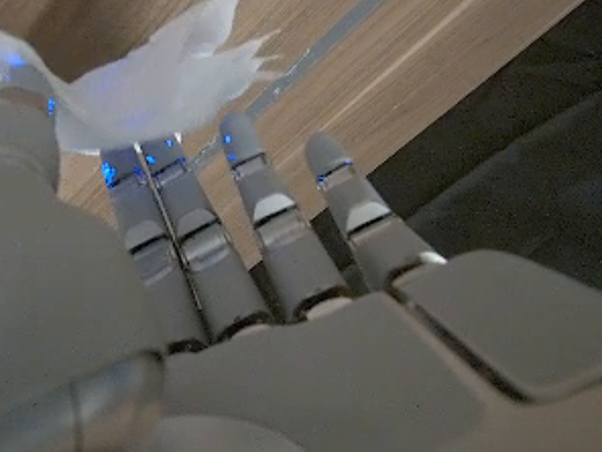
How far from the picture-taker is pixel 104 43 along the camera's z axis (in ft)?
0.732

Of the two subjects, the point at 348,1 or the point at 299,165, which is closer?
the point at 348,1

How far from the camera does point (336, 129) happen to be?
1.481ft

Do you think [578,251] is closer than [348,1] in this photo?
No

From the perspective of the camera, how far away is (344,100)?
42.3 centimetres

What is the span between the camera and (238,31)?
28.0 cm

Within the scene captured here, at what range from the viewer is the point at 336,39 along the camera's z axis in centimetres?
35.1

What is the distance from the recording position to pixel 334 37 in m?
0.348

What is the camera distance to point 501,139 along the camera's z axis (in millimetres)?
543

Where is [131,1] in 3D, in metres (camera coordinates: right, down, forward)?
(-0.086, -0.105, 0.216)

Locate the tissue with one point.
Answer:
(143, 94)

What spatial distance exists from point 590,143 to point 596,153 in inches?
0.41

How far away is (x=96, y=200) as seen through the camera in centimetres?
30.9

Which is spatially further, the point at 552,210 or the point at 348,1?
the point at 552,210

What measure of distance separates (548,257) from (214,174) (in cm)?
33.5

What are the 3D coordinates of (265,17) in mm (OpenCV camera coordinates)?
(-25, -120, 287)

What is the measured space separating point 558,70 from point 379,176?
0.190 meters

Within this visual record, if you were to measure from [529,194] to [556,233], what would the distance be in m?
0.041
